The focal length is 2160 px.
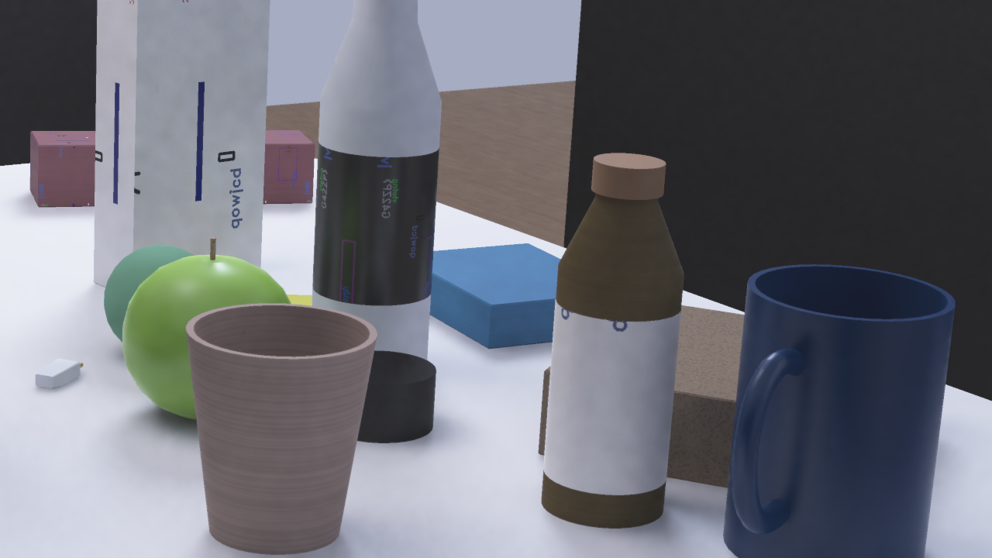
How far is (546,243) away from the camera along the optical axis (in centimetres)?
136.8

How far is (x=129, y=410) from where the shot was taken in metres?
1.012

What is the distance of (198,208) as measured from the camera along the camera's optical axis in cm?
120.8

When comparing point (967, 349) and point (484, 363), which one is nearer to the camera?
point (484, 363)

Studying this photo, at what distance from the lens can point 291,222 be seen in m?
1.381

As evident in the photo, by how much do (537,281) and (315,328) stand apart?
309 millimetres

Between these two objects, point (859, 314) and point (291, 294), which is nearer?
point (859, 314)

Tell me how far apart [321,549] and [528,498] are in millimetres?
109

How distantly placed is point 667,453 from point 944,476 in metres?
0.155

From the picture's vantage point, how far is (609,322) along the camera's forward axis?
88.3 cm

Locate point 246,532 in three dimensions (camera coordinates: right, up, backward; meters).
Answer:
(-0.099, -0.101, -0.855)

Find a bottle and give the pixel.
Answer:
[614,353]

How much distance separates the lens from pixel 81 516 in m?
0.883

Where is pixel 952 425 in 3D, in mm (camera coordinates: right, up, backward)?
(226, -72, -1067)

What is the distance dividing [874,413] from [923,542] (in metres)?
0.072

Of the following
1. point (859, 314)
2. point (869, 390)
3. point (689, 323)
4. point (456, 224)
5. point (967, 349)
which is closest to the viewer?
point (869, 390)

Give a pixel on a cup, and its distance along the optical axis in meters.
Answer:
(278,420), 0.834 meters

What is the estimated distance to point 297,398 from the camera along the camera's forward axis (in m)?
0.831

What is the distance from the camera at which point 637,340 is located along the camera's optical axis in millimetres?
885
